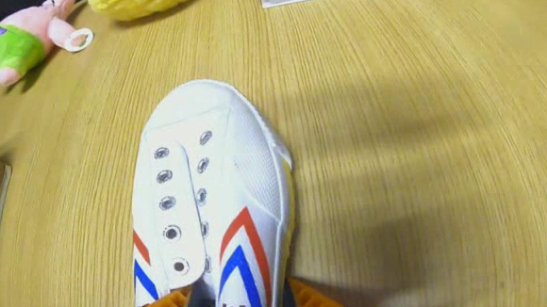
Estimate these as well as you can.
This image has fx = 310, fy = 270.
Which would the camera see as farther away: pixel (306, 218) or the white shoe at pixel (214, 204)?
Pixel (306, 218).
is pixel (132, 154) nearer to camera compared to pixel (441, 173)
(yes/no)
No.
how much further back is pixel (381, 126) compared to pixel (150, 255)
2.2 inches.
